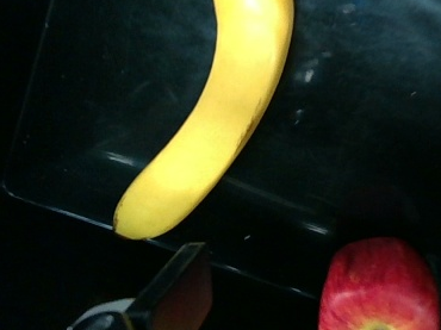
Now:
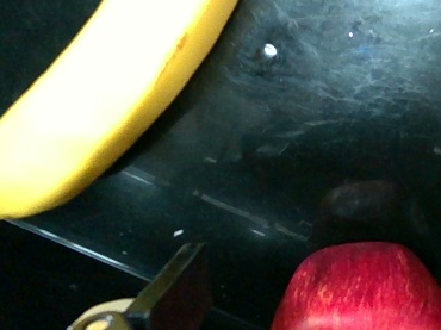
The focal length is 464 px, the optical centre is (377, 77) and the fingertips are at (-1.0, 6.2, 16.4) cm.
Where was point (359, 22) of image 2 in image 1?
[363, 90]
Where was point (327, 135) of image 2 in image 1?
[345, 167]
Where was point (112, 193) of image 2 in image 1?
[200, 214]
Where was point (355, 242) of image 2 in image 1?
[369, 238]
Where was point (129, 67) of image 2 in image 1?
[217, 144]
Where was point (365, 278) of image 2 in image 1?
[378, 265]
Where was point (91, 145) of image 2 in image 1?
[194, 194]
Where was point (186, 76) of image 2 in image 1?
[247, 139]
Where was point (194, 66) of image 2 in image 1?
[252, 131]
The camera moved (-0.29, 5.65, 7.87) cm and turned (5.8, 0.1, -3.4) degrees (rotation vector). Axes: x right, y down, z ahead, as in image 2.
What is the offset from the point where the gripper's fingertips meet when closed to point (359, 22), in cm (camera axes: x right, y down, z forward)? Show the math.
Same point in image 1: (363, 90)
Lens distortion: small
With the camera's turn undone = (363, 90) rotated by (-5.8, -0.1, 3.4) degrees = (360, 136)
Shift in y = 136 − 22 = 114 px
Pixels from centre = 136 − 77 = 59 px
Depth = (focal length × move down − pixels from centre × move ahead) ÷ shift = (464 × 5.65 − 59 × 7.87) ÷ 114 = (2621.6 − 464.33) ÷ 114 = 2157.27 ÷ 114 = 18.9 cm
Right of the camera = (x − centre x) × depth ÷ focal length = (359 − 377) × 18.9 ÷ 464 = -0.7 cm
Down from the camera = (y − centre y) × depth ÷ focal length = (22 − 77) × 18.9 ÷ 464 = -2.2 cm
From the fingertips = (right, down, depth) − fingertips = (-0.7, -2.2, 18.9) − (-1.0, 6.2, 16.4) = (0.3, -8.4, 2.5) cm
Between the fingers? no
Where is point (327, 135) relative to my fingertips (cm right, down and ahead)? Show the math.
Same point in image 1: (345, 167)
Lens distortion: small
With the camera's turn undone = (345, 167) rotated by (-5.8, -0.1, 3.4) degrees = (337, 215)
Shift in y = 215 − 135 = 80 px
Pixels from centre = 215 − 77 = 138 px
Depth = (focal length × move down − pixels from centre × move ahead) ÷ shift = (464 × 5.65 − 138 × 7.87) ÷ 80 = (2621.6 − 1086.06) ÷ 80 = 1535.54 ÷ 80 = 19.2 cm
Right of the camera = (x − centre x) × depth ÷ focal length = (327 − 377) × 19.2 ÷ 464 = -2.1 cm
Down from the camera = (y − centre y) × depth ÷ focal length = (135 − 77) × 19.2 ÷ 464 = 2.4 cm
From the fingertips = (right, down, depth) − fingertips = (-2.1, 2.4, 19.2) − (-1.0, 6.2, 16.4) = (-1.1, -3.8, 2.8) cm
Between the fingers? no
